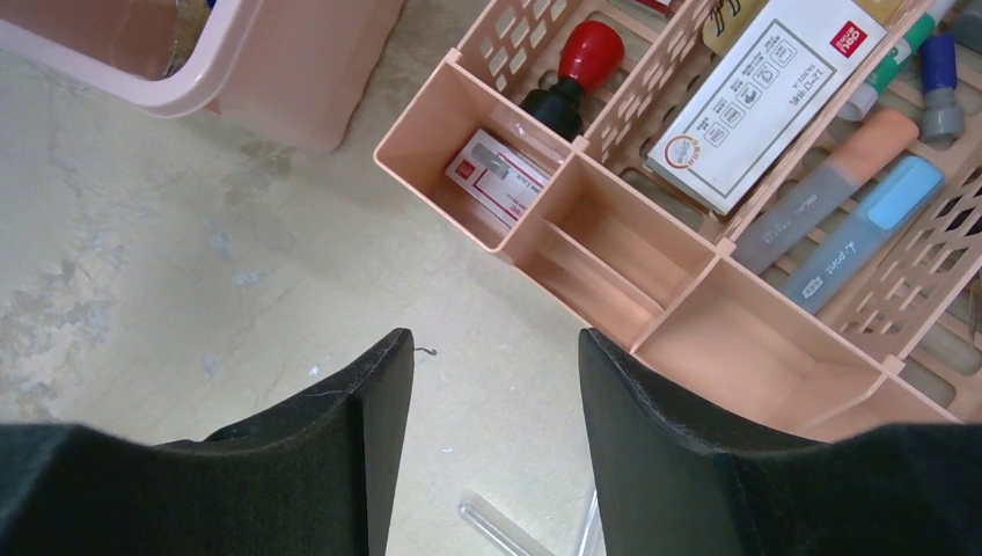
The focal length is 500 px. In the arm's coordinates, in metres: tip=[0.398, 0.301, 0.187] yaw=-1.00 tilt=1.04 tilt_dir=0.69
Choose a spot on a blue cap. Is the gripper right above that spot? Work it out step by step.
Blue cap: at (939, 70)
Where the gripper would land: (552, 345)
Offset right in the image ≈ 0.213 m
Offset up in the image ≈ 0.145 m
Image right, in the arm's axes = (cos(yaw), sin(yaw)) = (cos(-1.00), sin(-1.00)) = (0.540, -0.841)
Image up, in the arm's axes = (-sin(yaw), cos(yaw)) = (0.841, 0.540)
Move = offset right × image right + offset up × image up = 0.213 × (0.540, -0.841) + 0.145 × (0.841, 0.540) = (0.237, -0.101) m
Target = tip + move = (0.398, 0.301) + (0.237, -0.101) = (0.635, 0.200) m
Distance to move = √(0.237² + (-0.101)²) = 0.258 m
Lined up (within 0.02 m)? 0.258 ≥ 0.02, so no
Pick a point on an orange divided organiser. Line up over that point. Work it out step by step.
Orange divided organiser: at (622, 248)
Where the gripper would land: (552, 345)
Offset right in the image ≈ 0.043 m
Offset up in the image ≈ 0.057 m
Image right, in the arm's axes = (cos(yaw), sin(yaw)) = (cos(-1.00), sin(-1.00)) = (0.540, -0.841)
Image up, in the arm's axes = (-sin(yaw), cos(yaw)) = (0.841, 0.540)
Move = offset right × image right + offset up × image up = 0.043 × (0.540, -0.841) + 0.057 × (0.841, 0.540) = (0.071, -0.005) m
Target = tip + move = (0.398, 0.301) + (0.071, -0.005) = (0.469, 0.296) m
Distance to move = √(0.071² + (-0.005)²) = 0.071 m
Lined up before the move (within 0.02 m)? 0.071 ≥ 0.02, so no
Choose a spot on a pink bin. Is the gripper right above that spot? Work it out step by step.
Pink bin: at (275, 72)
Where the gripper would land: (552, 345)
Offset right in the image ≈ -0.127 m
Offset up in the image ≈ 0.135 m
Image right, in the arm's axes = (cos(yaw), sin(yaw)) = (cos(-1.00), sin(-1.00)) = (0.540, -0.841)
Image up, in the arm's axes = (-sin(yaw), cos(yaw)) = (0.841, 0.540)
Move = offset right × image right + offset up × image up = -0.127 × (0.540, -0.841) + 0.135 × (0.841, 0.540) = (0.045, 0.180) m
Target = tip + move = (0.398, 0.301) + (0.045, 0.180) = (0.443, 0.481) m
Distance to move = √(0.045² + 0.180²) = 0.186 m
Lined up (within 0.02 m)? 0.186 ≥ 0.02, so no
